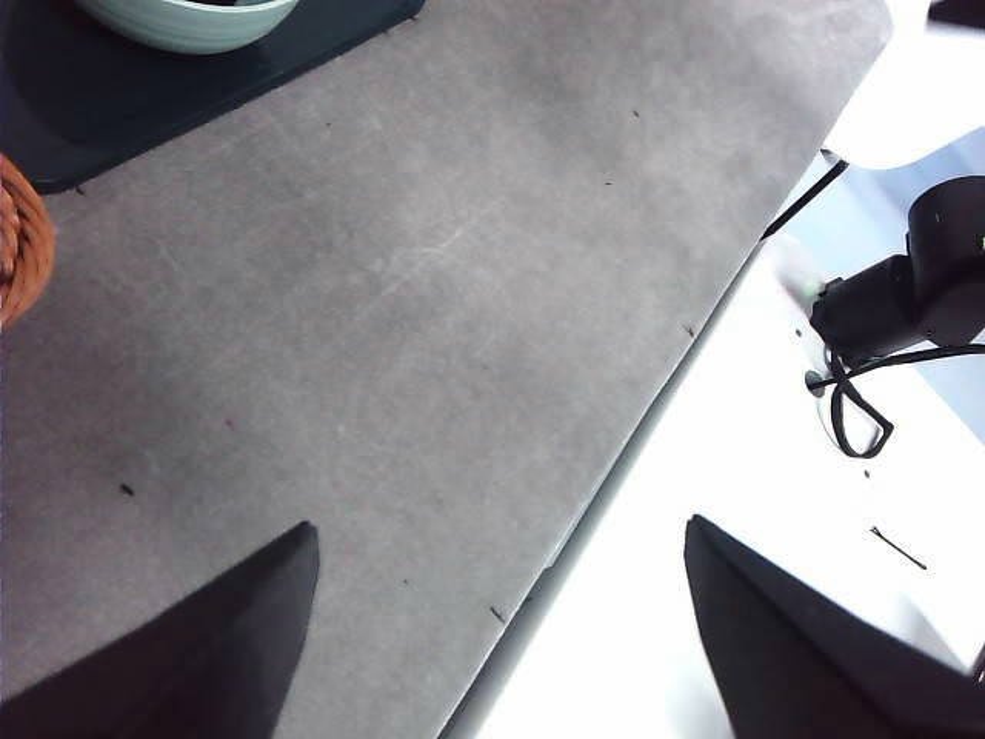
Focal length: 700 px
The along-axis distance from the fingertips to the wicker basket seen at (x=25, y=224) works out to 0.106 m.
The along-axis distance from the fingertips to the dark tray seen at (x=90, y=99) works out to 0.207 m.
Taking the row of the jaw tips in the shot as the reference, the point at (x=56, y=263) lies above it.
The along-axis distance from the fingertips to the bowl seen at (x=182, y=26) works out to 0.204 m.
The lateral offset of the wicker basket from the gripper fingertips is 0.144 m left.
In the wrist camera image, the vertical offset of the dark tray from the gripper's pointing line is 0.075 m up.
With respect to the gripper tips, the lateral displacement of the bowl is 0.129 m left.
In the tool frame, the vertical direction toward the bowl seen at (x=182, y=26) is up.
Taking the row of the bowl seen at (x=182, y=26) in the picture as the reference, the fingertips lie below it.
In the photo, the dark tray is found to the left of the gripper.
